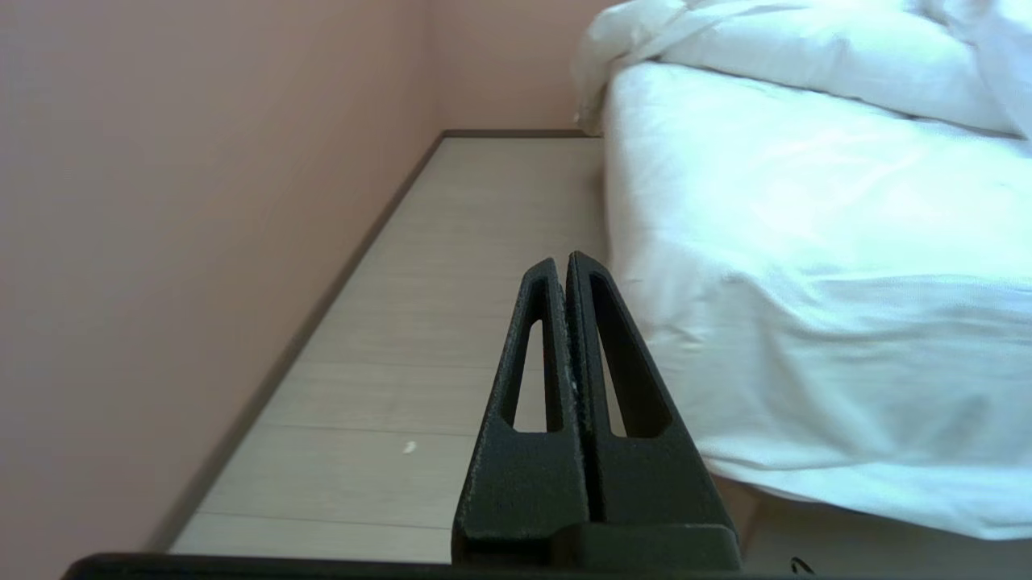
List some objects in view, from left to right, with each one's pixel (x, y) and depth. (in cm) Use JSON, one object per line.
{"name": "bed with white sheet", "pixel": [819, 213], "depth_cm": 49.7}
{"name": "white blanket", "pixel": [962, 62], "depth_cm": 69.4}

